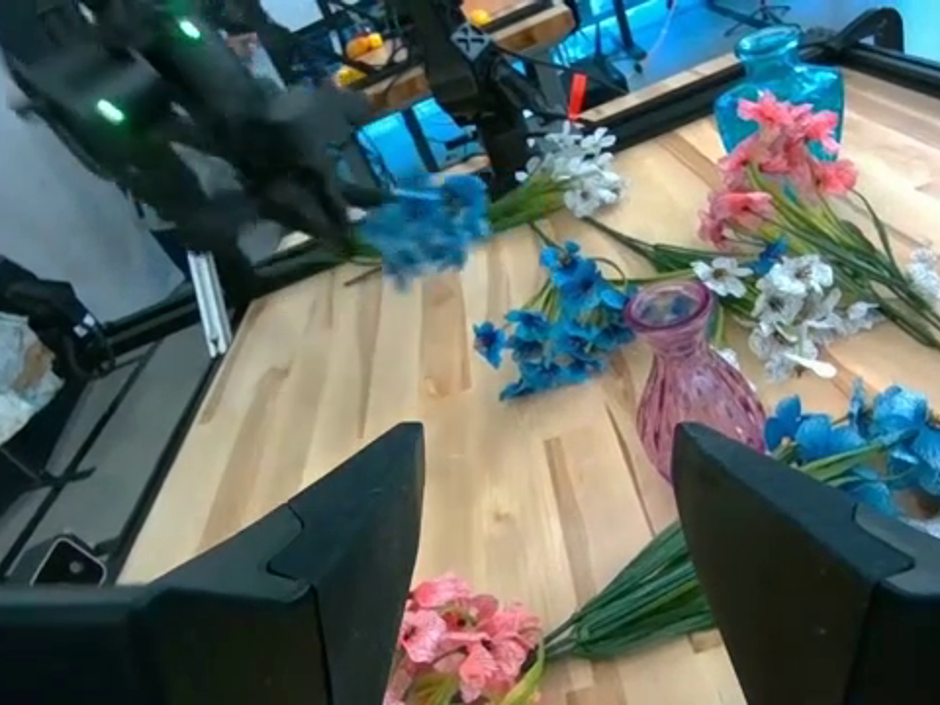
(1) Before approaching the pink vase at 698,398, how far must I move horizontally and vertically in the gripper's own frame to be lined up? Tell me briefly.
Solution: Go 7.7 centimeters right and 6.7 centimeters down.
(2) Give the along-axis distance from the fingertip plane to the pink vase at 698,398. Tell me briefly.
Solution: 16.5 centimeters or so.
